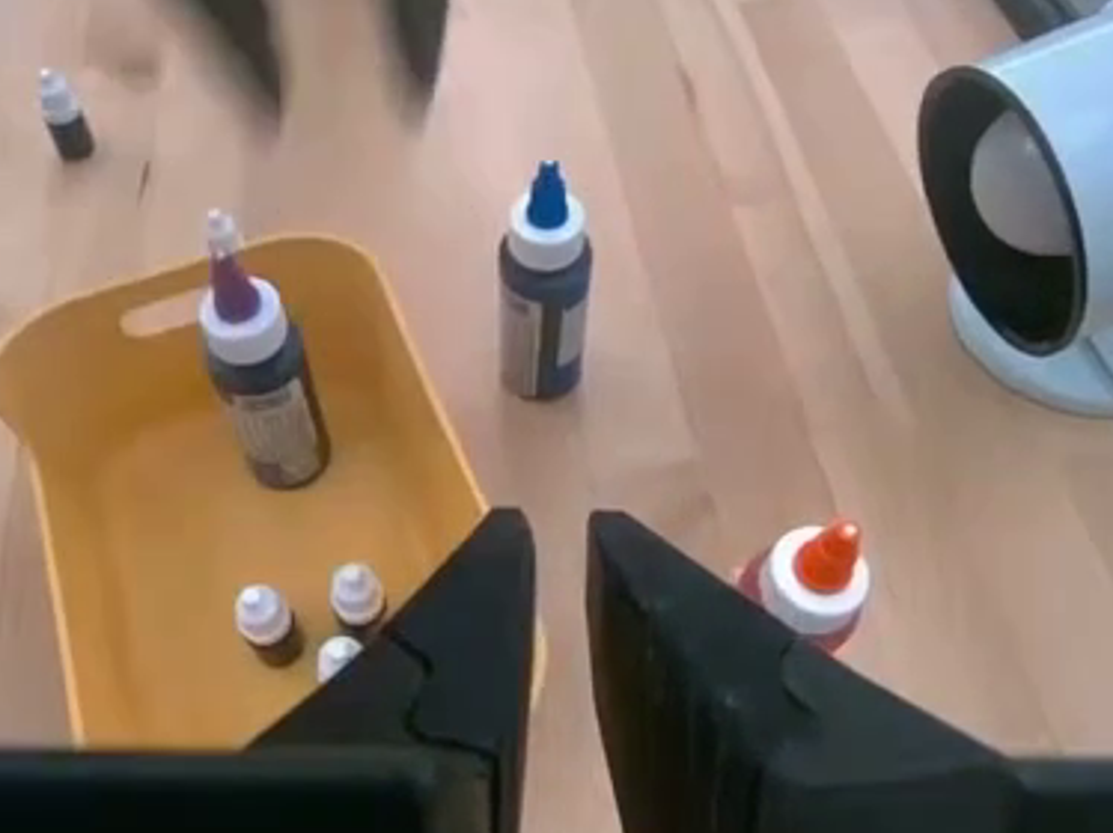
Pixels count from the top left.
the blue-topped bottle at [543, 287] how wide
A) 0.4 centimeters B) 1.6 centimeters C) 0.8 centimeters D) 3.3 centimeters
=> D) 3.3 centimeters
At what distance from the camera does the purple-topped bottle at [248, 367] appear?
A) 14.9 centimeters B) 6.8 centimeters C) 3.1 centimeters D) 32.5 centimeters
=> D) 32.5 centimeters
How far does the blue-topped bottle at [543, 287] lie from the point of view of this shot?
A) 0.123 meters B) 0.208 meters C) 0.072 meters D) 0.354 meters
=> D) 0.354 meters
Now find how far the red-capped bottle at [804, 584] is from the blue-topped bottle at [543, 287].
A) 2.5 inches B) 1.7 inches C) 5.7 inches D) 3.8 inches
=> C) 5.7 inches
